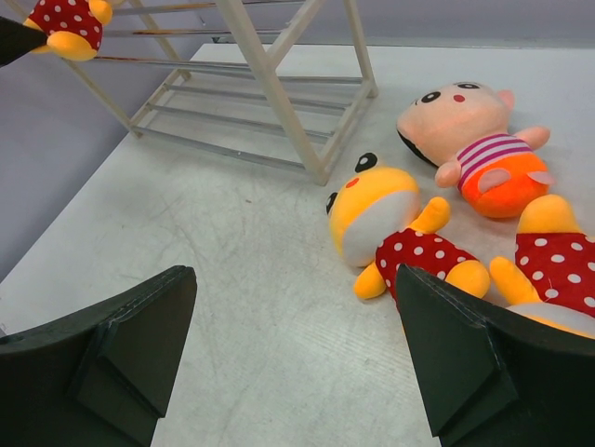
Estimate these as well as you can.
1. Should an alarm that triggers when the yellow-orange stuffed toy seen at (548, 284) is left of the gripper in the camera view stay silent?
yes
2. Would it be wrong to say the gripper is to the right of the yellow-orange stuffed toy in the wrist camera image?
yes
